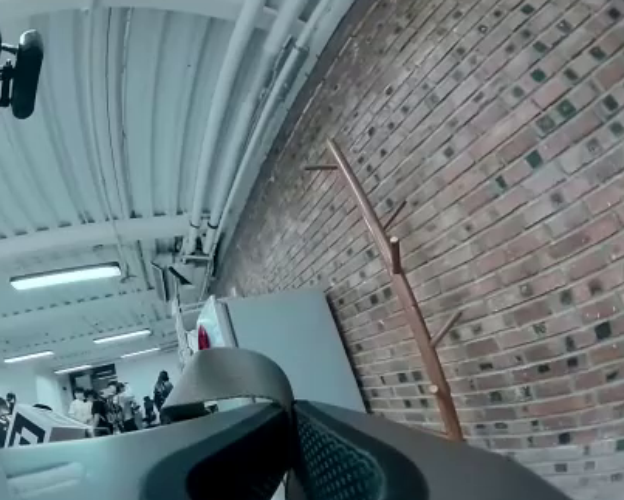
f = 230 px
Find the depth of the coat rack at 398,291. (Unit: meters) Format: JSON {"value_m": 0.48}
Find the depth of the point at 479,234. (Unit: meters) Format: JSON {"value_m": 0.62}
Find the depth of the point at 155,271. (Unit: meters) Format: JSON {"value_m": 2.55}
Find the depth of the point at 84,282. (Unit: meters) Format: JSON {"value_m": 2.42}
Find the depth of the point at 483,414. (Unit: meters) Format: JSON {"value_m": 0.55}
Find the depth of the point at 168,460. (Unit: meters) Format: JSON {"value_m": 0.04}
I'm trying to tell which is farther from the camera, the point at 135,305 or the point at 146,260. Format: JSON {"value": "point at 135,305"}
